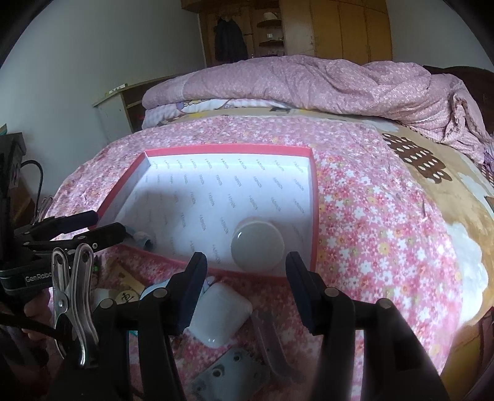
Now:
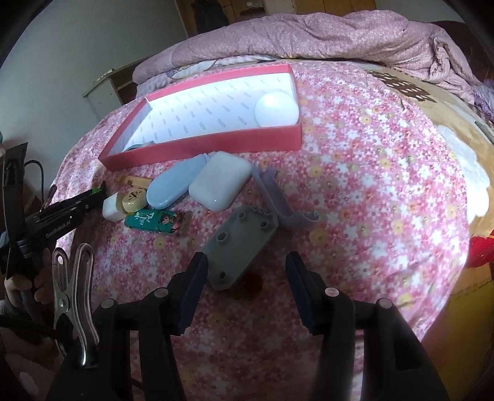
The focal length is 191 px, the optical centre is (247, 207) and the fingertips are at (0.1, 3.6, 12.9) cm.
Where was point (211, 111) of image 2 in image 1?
[214, 200]
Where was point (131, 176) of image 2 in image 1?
[122, 267]
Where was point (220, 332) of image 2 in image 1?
out of view
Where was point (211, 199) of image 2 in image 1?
[208, 340]
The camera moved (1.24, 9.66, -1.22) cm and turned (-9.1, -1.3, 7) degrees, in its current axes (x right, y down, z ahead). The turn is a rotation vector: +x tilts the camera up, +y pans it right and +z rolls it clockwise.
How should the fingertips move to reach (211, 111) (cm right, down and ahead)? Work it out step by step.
Match in image 1: (214, 200)
Lens distortion: too large to triangulate
Depth by eye ≈ 24.7 cm
Right of the camera ≈ -5.1 cm
Down from the camera ≈ -13.8 cm
Offset = (right, down, depth) − fingertips = (-5.1, -13.8, 24.7) − (0.1, 3.6, 12.9) = (-5.2, -17.4, 11.8) cm
If I closed now, would that point be between the fingertips? no
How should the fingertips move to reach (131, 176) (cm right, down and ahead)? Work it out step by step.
Match in image 1: (122, 267)
Lens distortion: too large to triangulate
Depth by eye ≈ 20.4 cm
Right of the camera ≈ -14.5 cm
Down from the camera ≈ -3.8 cm
Offset = (right, down, depth) − fingertips = (-14.5, -3.8, 20.4) − (0.1, 3.6, 12.9) = (-14.6, -7.4, 7.5) cm
If I closed now, would that point be between the fingertips? no
